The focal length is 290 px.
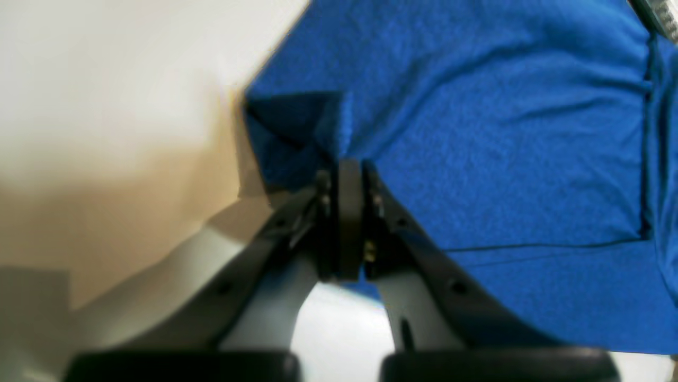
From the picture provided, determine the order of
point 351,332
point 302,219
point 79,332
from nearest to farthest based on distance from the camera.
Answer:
point 302,219 → point 79,332 → point 351,332

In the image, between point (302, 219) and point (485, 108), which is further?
point (485, 108)

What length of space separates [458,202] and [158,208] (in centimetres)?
17.8

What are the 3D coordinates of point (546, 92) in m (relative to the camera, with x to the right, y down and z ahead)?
(0.171, -0.086, 0.242)

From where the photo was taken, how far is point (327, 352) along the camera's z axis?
6.08 inches

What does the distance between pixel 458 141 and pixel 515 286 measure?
11.3cm

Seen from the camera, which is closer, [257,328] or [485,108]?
[257,328]

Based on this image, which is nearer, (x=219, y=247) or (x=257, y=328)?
(x=257, y=328)

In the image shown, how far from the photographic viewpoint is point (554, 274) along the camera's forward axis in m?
0.220

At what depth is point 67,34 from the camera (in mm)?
127

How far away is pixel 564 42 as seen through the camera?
0.834ft

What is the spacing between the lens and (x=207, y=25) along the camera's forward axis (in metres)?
0.150

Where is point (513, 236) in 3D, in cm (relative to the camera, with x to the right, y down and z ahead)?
(12.4, 3.1, 21.1)

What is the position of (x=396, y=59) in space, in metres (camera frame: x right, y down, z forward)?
(0.035, -0.090, 0.193)

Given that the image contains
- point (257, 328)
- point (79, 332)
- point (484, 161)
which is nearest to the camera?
point (257, 328)

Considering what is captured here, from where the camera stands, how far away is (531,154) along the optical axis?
0.227 meters

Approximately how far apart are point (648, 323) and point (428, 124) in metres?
0.273

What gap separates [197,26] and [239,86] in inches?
1.40

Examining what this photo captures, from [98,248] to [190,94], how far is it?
0.269 ft

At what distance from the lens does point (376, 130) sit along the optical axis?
6.91 inches

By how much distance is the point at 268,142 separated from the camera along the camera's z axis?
148 millimetres

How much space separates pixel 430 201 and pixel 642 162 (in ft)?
0.838

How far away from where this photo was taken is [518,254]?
21.2 centimetres
